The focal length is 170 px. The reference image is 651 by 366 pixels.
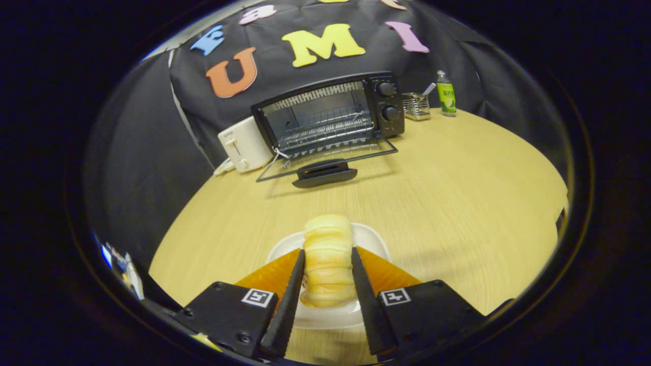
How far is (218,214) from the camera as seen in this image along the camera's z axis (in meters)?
0.311

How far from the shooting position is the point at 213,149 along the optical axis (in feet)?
2.559

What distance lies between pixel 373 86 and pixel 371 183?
0.757 ft

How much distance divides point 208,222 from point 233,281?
21.0 cm

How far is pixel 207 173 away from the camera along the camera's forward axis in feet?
2.649

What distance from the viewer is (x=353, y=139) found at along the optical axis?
1.202 ft

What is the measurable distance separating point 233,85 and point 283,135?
58.6cm

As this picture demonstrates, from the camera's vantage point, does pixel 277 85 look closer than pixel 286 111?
No

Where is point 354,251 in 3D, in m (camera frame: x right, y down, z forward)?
(0.021, 0.062, 0.135)

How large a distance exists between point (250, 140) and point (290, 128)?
5.33 inches

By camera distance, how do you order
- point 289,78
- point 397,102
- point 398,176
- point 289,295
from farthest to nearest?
point 289,78 > point 397,102 > point 398,176 > point 289,295

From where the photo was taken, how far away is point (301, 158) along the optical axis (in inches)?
15.82

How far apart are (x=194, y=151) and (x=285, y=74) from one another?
2.279ft

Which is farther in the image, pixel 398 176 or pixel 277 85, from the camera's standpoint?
pixel 277 85

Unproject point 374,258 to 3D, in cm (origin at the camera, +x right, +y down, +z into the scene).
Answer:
(3.6, 6.3, 11.9)

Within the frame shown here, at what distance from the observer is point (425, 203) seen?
184mm

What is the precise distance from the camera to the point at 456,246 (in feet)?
0.397

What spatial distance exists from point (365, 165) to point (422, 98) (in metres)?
0.358

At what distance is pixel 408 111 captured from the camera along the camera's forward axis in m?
0.446

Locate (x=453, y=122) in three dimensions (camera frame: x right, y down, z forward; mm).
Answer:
(394, -245, 379)

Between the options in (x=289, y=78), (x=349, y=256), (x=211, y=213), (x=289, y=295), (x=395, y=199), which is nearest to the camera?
(x=289, y=295)

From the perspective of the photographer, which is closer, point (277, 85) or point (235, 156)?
point (235, 156)

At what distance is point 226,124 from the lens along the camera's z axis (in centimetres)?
69.0
